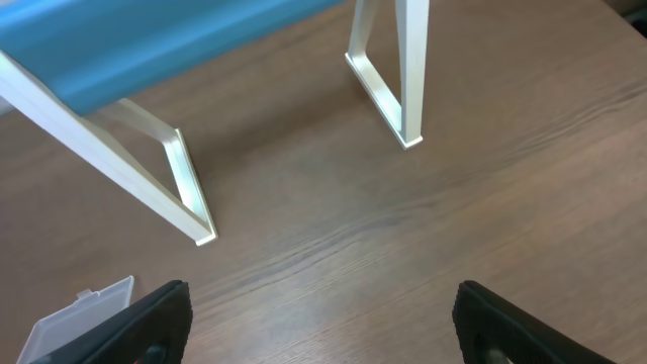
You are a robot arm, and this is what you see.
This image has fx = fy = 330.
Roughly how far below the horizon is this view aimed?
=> 69 degrees.
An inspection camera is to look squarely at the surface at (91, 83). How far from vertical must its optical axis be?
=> 73 degrees.
